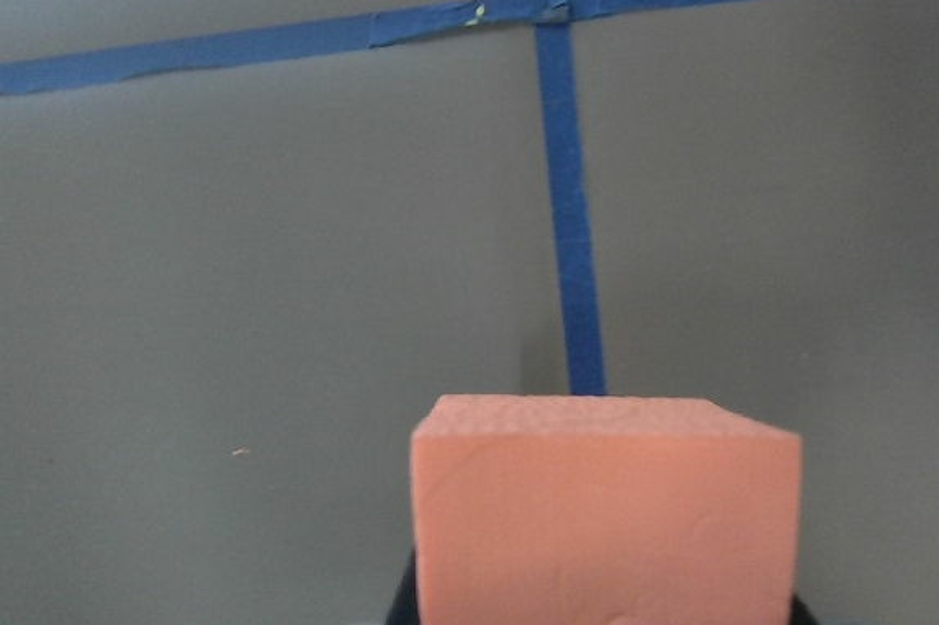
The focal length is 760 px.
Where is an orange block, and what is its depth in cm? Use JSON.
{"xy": [606, 539], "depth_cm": 11.5}
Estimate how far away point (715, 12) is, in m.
0.20
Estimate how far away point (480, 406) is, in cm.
15.2
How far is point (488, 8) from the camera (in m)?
0.21
